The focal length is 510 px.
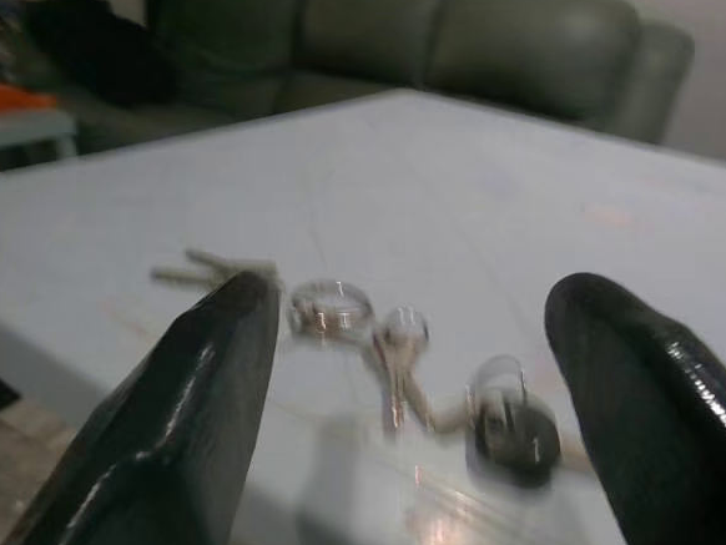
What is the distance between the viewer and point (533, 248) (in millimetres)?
375

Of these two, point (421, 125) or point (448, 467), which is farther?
point (421, 125)

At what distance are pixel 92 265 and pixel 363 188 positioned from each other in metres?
0.227

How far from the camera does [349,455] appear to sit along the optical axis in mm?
197

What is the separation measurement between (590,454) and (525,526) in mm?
110

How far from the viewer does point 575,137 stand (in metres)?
0.877

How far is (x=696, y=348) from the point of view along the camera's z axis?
0.223 ft

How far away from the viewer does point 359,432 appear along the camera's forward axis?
0.676ft

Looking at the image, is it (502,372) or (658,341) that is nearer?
(658,341)

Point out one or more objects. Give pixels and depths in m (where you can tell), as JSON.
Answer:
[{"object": "ring", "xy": [329, 307]}, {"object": "black-headed key", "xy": [513, 428], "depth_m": 0.211}]

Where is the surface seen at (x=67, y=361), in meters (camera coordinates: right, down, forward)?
(-0.128, 0.039, 0.224)

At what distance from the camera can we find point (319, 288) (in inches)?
11.38

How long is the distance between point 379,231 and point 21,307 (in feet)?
0.719

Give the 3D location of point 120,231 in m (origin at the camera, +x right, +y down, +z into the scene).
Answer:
(-0.152, -0.026, 0.322)

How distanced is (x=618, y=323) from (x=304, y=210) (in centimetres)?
32.4

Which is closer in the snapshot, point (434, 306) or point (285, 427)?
point (285, 427)

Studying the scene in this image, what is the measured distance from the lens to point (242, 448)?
0.254 feet

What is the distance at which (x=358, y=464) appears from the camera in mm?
194
